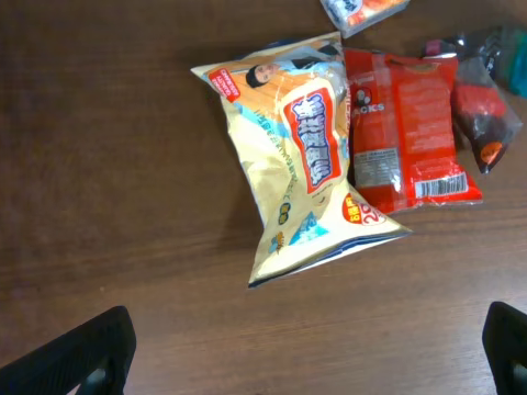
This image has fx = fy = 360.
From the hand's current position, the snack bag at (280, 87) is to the left.
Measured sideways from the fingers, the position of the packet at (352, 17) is 0.038 meters right.
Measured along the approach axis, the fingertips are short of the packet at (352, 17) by 0.297 meters.
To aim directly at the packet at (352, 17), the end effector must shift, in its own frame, up.
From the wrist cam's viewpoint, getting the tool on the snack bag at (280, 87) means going up.
